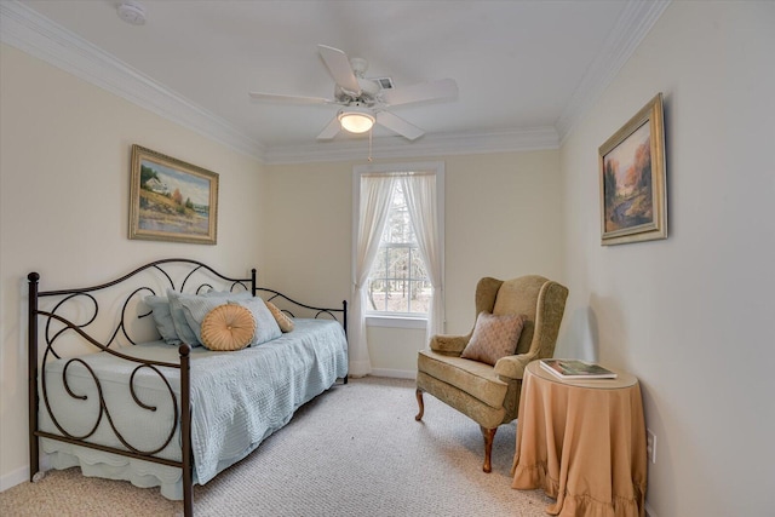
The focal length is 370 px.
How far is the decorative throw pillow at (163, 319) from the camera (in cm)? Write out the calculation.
Endpoints: (153, 295), (176, 343)
Physical size ≈ 38.9 cm
Size in the image = sqrt((176 - 153)^2 + (343 - 295)^2) = 53 px
Depth = focal length * physical size / size in the image = 370 * 38.9 / 53 = 271.6 cm
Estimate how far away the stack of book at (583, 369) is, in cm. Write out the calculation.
Endpoints: (542, 367), (614, 372)
Physical size ≈ 38.0 cm
Size in the image = sqrt((614 - 542)^2 + (372 - 367)^2) = 72 px
Depth = focal length * physical size / size in the image = 370 * 38.0 / 72 = 195.3 cm
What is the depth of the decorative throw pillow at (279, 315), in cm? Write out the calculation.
Endpoints: (269, 301), (288, 332)
Physical size ≈ 31.1 cm
Size in the image = sqrt((288 - 269)^2 + (332 - 301)^2) = 36 px
Depth = focal length * physical size / size in the image = 370 * 31.1 / 36 = 319.6 cm
